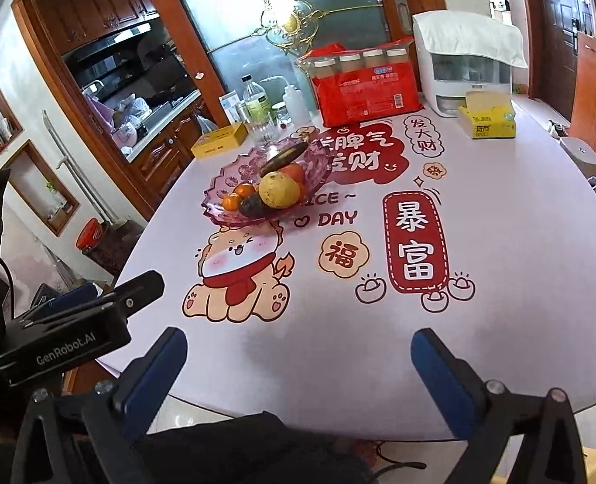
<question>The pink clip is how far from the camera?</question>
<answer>I can't find the pink clip in this picture.</answer>
<question>Please estimate how far the surface at <498, 237> lies from the surface at <369, 67>.</question>
<answer>51.8 cm</answer>
